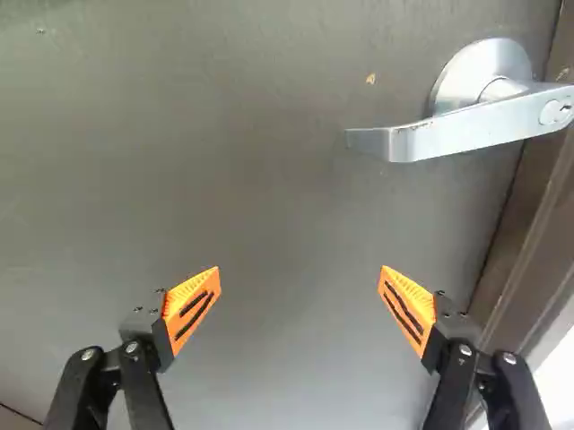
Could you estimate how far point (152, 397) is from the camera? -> ~8.3 centimeters
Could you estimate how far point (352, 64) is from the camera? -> ~15.7 centimeters
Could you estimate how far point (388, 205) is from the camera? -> ~22.0 centimeters
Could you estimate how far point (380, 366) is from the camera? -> ~38.0 centimeters
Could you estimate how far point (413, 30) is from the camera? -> ~14.9 centimeters
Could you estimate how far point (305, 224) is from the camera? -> ~22.3 centimeters
